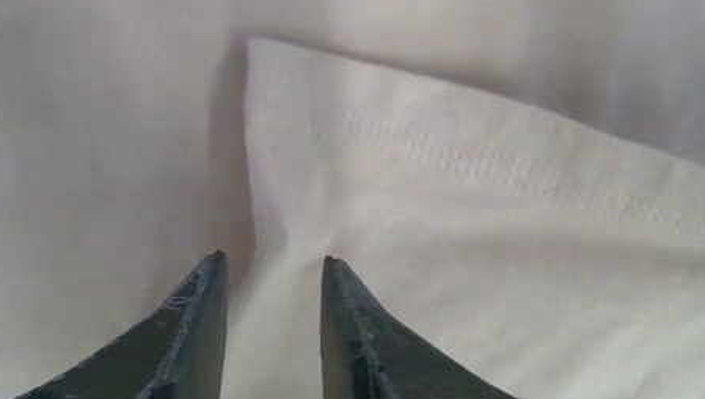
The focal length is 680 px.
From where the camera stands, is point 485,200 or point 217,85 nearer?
point 217,85

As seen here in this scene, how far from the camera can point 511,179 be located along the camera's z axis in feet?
0.660

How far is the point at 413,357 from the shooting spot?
0.302ft

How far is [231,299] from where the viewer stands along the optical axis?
184mm

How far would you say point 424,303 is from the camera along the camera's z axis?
0.208 m

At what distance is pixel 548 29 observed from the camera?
0.199 metres

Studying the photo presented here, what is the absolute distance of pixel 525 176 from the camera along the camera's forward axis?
0.202 metres

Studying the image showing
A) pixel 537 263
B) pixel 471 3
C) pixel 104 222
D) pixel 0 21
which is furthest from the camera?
pixel 537 263

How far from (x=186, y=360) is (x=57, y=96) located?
0.313 ft

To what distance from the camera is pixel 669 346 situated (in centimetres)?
23.8

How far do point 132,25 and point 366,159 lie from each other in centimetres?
7.0

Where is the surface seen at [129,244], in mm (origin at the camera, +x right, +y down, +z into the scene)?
(-58, 12, 171)

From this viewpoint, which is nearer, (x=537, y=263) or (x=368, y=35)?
(x=368, y=35)

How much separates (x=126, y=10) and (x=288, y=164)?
5.6 cm

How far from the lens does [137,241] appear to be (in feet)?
0.563

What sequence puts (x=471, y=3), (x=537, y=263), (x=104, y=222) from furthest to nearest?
(x=537, y=263), (x=471, y=3), (x=104, y=222)

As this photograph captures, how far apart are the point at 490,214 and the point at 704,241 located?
0.070 metres

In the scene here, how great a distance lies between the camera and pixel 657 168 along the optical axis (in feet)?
0.689

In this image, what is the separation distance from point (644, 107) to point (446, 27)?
0.244ft

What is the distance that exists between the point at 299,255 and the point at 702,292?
13.6cm

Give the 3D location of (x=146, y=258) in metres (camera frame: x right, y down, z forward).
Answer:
(-0.054, 0.015, 0.174)

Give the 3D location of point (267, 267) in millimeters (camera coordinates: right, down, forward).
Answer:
(-23, 18, 183)
